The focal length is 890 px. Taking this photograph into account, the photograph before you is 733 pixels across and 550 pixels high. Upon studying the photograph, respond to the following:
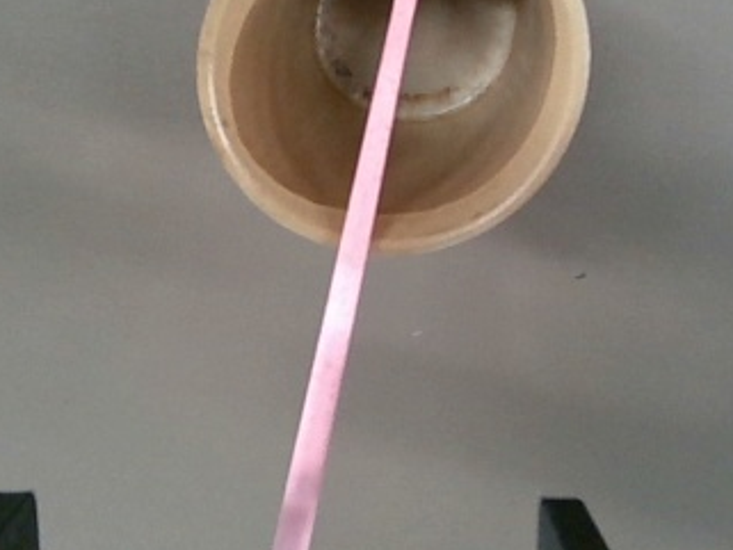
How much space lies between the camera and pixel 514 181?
0.20 m

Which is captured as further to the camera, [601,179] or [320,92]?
[601,179]

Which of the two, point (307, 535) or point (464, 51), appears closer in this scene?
point (307, 535)

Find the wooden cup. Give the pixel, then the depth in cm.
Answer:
(250, 108), 20.7 cm

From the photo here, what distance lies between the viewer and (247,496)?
37.5 cm

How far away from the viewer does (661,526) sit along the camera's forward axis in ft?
1.19

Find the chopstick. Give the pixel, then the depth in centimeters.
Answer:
(336,336), 18.3 centimeters

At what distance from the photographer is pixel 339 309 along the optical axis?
0.18 m

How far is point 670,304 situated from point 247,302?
6.23 inches

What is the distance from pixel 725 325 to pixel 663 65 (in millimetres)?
100

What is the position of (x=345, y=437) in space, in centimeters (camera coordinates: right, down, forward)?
(-0.8, 6.4, 36.0)

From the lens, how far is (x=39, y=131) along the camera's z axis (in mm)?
327

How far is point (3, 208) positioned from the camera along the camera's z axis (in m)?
0.34

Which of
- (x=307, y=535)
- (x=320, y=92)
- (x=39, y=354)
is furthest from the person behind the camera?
(x=39, y=354)

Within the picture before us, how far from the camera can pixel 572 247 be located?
0.32 metres

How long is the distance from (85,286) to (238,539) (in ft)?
0.41

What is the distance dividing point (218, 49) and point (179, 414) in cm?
20.6

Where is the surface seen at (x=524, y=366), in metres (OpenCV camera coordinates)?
(0.060, 0.034, 0.342)

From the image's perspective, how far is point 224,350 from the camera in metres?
0.35
